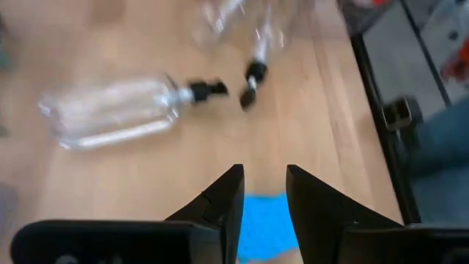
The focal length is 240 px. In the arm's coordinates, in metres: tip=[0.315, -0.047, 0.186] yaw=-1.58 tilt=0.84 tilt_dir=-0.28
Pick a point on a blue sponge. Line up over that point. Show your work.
Blue sponge: at (267, 237)
Spot straight below the gripper: (198, 221)
Offset right in the image ≈ 0.086 m
Offset up in the image ≈ -0.018 m
Image right, in the arm's axes = (cos(yaw), sin(yaw)) = (cos(-1.58), sin(-1.58)) = (-0.009, -1.000)
Image up, in the arm's axes = (-sin(yaw), cos(yaw)) = (1.000, -0.009)
Move = offset right × image right + offset up × image up = 0.086 × (-0.009, -1.000) + (-0.018) × (1.000, -0.009) = (-0.019, -0.086) m
New position = tip + move = (0.315, -0.047) + (-0.019, -0.086) = (0.296, -0.133) m
Length of the move = √((-0.019)² + (-0.086)²) = 0.088 m
Already lined up (within 0.02 m)? 0.088 ≥ 0.02, so no
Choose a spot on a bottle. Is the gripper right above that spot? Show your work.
Bottle: at (98, 116)
Spot straight below the gripper: (198, 221)
Offset right in the image ≈ -0.135 m
Offset up in the image ≈ 0.120 m
Image right, in the arm's axes = (cos(yaw), sin(yaw)) = (cos(-1.58), sin(-1.58)) = (-0.009, -1.000)
Image up, in the arm's axes = (-sin(yaw), cos(yaw)) = (1.000, -0.009)
Move = offset right × image right + offset up × image up = -0.135 × (-0.009, -1.000) + 0.120 × (1.000, -0.009) = (0.121, 0.134) m
New position = tip + move = (0.315, -0.047) + (0.121, 0.134) = (0.436, 0.087) m
Length of the move = √(0.121² + 0.134²) = 0.181 m
Lined up (within 0.02 m)? 0.181 ≥ 0.02, so no
